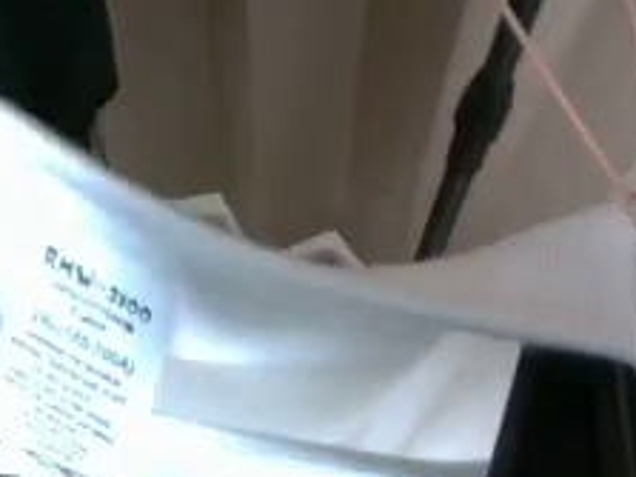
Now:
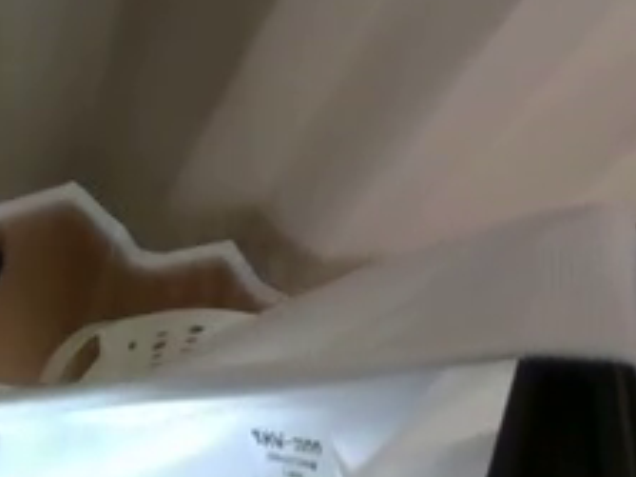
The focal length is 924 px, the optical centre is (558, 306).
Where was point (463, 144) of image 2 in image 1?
out of view
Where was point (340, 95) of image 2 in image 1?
out of view
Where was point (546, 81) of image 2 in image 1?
out of view
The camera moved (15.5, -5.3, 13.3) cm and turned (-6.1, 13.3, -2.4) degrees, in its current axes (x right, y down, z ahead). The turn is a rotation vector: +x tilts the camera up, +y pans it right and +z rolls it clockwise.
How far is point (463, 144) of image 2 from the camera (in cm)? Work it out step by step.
Same point in image 1: out of view, so can't triangulate
Depth: about 91.8 cm
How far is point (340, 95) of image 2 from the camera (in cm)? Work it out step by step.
Same point in image 1: out of view, so can't triangulate
Depth: about 88.1 cm
